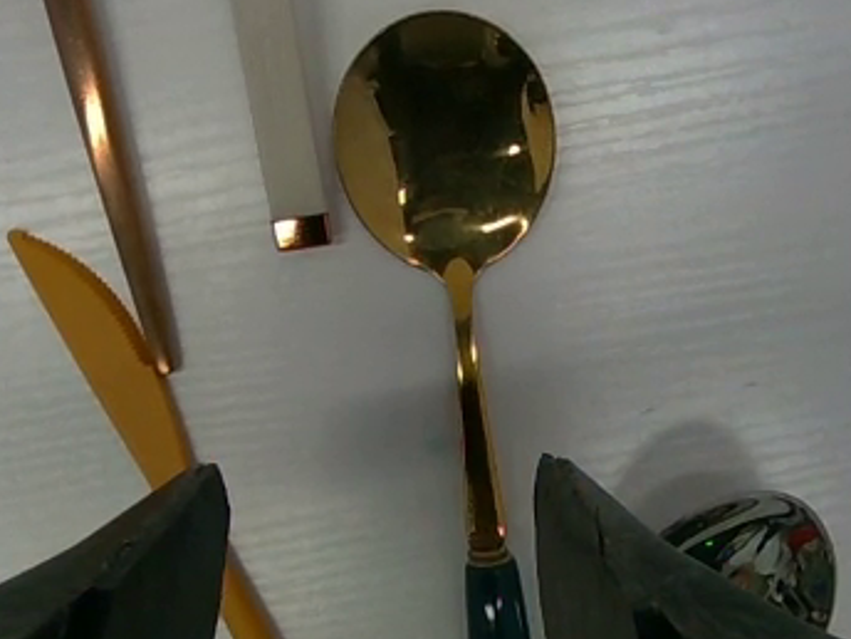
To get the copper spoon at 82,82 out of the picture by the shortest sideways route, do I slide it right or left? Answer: left
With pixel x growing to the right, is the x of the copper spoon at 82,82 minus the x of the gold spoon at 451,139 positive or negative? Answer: negative
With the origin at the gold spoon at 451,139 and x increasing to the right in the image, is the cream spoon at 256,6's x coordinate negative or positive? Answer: negative
